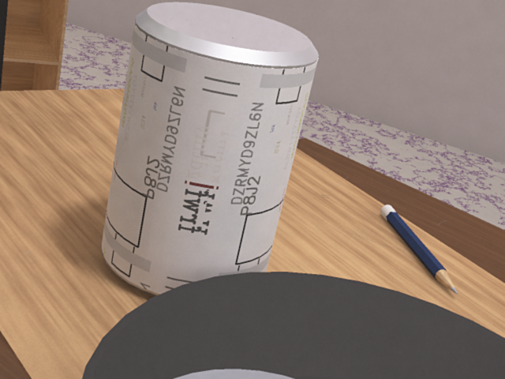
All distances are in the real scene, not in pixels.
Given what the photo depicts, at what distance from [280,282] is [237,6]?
3640 mm

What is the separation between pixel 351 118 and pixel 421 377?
347.7 centimetres

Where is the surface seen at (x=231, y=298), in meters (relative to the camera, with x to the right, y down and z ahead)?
(-0.008, 0.041, 0.305)

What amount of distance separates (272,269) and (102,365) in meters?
0.139

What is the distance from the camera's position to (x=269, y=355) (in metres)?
0.299

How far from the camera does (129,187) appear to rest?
0.320m

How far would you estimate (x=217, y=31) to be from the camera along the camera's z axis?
0.304 metres

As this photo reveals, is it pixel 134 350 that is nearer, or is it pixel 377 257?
pixel 134 350

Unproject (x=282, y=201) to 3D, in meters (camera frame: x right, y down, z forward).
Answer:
(0.012, 0.005, 0.338)

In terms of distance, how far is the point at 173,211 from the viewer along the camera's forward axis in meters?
0.312

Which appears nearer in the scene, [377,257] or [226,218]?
[226,218]

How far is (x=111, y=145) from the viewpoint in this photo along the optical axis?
46.9cm

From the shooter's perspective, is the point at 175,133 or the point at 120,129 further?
the point at 120,129

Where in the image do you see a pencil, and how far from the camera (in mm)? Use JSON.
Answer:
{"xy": [417, 246], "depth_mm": 416}

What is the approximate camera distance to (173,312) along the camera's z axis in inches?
11.28

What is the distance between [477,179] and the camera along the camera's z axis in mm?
3321

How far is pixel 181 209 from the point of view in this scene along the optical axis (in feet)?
1.020

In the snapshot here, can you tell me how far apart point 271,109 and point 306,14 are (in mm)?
3522
